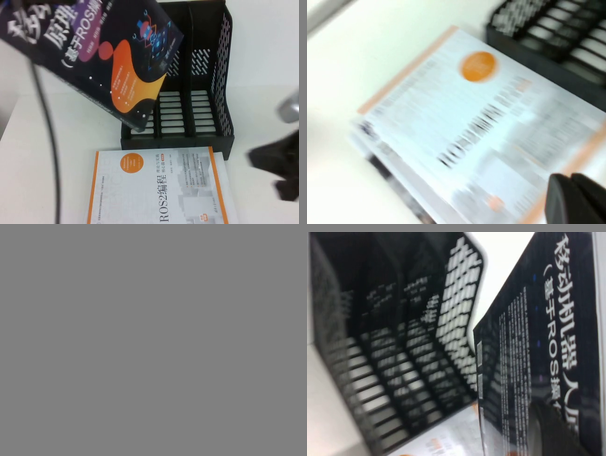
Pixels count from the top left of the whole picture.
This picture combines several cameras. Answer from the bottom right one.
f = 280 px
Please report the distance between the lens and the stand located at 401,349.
62.0 centimeters
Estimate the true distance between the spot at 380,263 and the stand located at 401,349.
22.3 centimeters
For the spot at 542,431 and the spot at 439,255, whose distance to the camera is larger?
the spot at 439,255
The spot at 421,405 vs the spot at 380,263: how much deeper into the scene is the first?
11.6 centimeters
